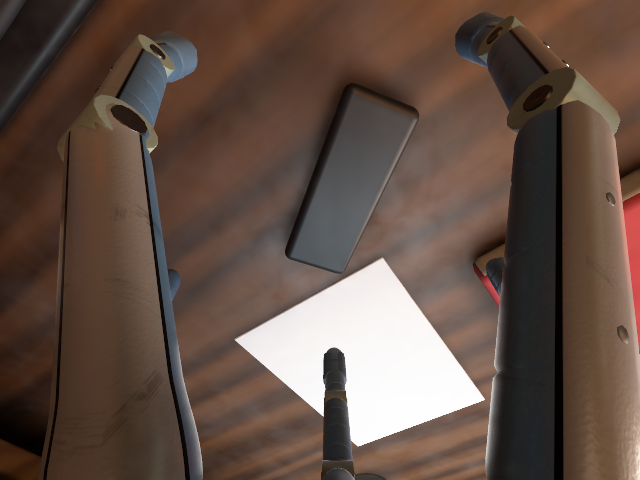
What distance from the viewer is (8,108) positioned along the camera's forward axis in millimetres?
198

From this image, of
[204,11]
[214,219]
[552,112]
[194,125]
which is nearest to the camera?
[552,112]

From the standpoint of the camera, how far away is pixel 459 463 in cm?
41.2

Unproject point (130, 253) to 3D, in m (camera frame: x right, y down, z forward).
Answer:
(-0.029, 0.002, 0.049)

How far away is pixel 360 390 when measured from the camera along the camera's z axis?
0.337 m

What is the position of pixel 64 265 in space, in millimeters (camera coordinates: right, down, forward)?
(-37, 4, 47)

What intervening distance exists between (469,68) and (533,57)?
140 millimetres

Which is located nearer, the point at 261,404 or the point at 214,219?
the point at 214,219

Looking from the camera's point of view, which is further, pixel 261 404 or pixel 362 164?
pixel 261 404

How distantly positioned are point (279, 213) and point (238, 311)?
4.16 inches

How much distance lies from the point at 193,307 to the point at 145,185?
0.251m

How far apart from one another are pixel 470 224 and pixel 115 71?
0.770 feet

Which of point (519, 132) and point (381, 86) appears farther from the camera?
point (381, 86)

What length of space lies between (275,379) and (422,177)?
0.247 metres

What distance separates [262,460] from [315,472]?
2.89 inches

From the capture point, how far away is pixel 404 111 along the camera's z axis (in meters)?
0.192

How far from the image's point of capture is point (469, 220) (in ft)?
0.796

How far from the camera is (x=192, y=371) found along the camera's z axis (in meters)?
0.329

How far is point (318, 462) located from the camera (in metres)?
0.414

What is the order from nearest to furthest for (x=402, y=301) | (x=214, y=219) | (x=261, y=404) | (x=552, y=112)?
(x=552, y=112) → (x=214, y=219) → (x=402, y=301) → (x=261, y=404)

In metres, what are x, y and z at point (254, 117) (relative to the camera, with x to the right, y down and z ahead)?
(-0.042, -0.079, 0.208)

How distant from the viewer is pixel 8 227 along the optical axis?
24.9 cm

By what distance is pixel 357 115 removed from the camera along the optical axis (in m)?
0.193
